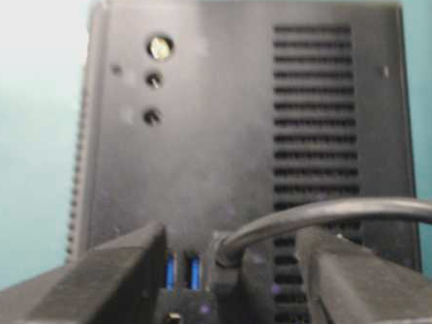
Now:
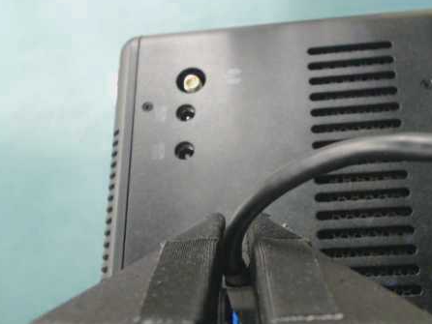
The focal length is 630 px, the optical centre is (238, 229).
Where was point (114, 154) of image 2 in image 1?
[83, 115]
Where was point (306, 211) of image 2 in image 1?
[266, 184]
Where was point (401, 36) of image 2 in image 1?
[361, 24]
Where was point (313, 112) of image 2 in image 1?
[276, 90]
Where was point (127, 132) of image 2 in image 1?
[96, 94]
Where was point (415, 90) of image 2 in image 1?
[369, 76]
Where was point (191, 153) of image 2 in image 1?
[159, 120]
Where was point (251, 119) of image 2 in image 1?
[217, 92]
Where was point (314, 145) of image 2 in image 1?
[275, 122]
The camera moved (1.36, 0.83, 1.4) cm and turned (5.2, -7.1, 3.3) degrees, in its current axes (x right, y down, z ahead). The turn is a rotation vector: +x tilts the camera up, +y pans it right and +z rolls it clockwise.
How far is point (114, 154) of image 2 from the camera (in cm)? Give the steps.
Same point in image 1: (83, 115)
Lens distortion: small
With the camera's turn undone = (83, 115) rotated by (-5.2, 7.1, -3.3) degrees = (161, 182)
Shift in x = 161 - 114 = 47 px
Pixels from centre = 161 - 238 = -77 px
Depth = (focal length * move right - pixels from centre * move ahead) / shift = (630 * 1.36 - (-77) * 1.4) / 47 = (856.8 - (-107.8)) / 47 = 964.6 / 47 = 20.5 cm
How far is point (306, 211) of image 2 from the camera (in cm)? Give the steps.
Same point in image 1: (266, 184)
Lens distortion: small
With the camera's turn undone = (266, 184) rotated by (-5.2, 7.1, -3.3) degrees = (344, 237)
Shift in x = 344 - 306 = 38 px
Pixels from centre = 344 - 238 = 106 px
Depth = (focal length * move right - pixels from centre * move ahead) / shift = (630 * 1.36 - 106 * 1.4) / 38 = (856.8 - 148.4) / 38 = 708.4 / 38 = 18.6 cm
